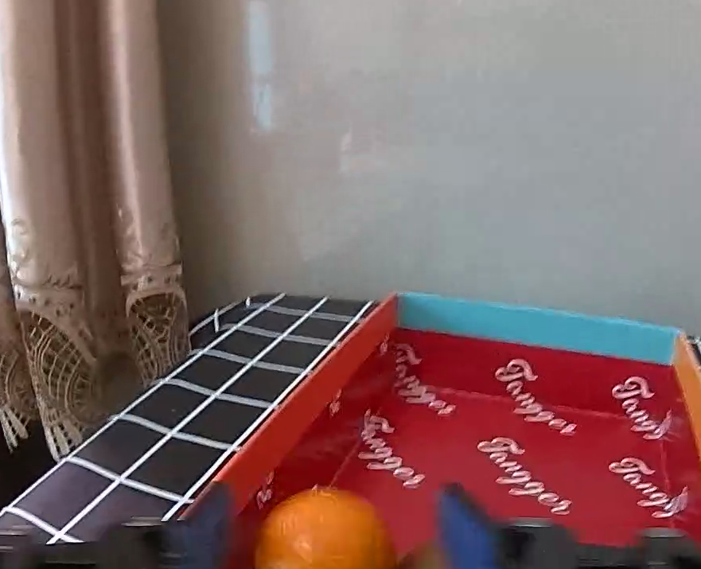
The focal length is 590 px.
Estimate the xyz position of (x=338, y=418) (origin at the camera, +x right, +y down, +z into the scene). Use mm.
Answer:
(-5, 62, 271)

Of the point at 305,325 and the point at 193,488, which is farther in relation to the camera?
the point at 305,325

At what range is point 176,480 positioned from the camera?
0.268 metres

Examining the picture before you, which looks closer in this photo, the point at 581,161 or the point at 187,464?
the point at 187,464

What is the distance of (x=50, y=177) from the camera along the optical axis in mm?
459

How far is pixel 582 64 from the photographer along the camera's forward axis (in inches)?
17.23

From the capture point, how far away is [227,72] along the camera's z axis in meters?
0.540

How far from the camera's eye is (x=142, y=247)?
518 millimetres

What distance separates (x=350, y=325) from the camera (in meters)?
0.453

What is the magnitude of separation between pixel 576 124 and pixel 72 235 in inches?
17.34

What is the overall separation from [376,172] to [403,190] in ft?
0.095

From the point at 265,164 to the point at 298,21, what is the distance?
140 millimetres

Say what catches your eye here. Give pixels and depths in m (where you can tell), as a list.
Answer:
- orange [325, 555]
- red box [528, 439]: 0.294 m

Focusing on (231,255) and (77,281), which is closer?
(77,281)

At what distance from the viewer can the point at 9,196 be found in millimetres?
444

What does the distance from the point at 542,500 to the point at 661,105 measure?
0.347m

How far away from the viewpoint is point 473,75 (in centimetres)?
47.1

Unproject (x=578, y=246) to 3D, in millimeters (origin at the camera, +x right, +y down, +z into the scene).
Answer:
(194, -36, 480)
